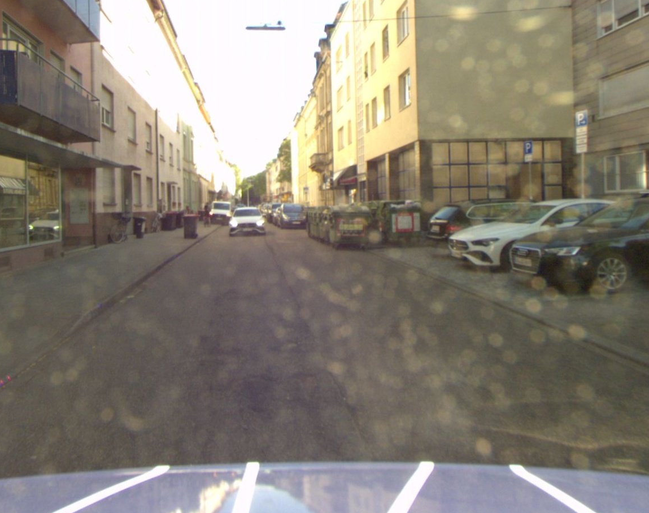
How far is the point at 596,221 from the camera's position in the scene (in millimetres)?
10088

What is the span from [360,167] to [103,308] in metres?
24.5

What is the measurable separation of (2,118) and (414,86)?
15.2 m

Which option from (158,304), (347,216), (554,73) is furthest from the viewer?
(554,73)

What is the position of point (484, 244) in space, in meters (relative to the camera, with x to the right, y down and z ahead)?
(3.11, -0.28, 11.05)

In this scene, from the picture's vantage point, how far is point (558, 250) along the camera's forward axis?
8832mm

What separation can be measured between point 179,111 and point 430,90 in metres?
22.0

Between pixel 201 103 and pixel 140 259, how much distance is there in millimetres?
39657

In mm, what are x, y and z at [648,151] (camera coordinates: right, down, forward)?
(9851, -3376, 17411)

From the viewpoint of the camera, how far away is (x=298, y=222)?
31.6 meters

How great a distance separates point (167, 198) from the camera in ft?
98.4

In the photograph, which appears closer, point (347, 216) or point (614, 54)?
point (347, 216)

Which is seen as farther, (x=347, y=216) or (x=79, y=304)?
(x=347, y=216)

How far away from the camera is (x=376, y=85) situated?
1009 inches

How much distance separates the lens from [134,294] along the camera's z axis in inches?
373

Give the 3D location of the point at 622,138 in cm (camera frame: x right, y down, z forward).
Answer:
(963, -399, 1836)

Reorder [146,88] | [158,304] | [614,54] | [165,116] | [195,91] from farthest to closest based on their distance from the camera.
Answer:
[195,91]
[165,116]
[146,88]
[614,54]
[158,304]

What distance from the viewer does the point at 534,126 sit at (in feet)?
66.9

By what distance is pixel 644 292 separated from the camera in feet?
30.5

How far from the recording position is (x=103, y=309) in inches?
298

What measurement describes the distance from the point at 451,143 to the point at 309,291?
1293 cm

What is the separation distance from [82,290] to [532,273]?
777cm

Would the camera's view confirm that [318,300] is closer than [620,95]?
Yes
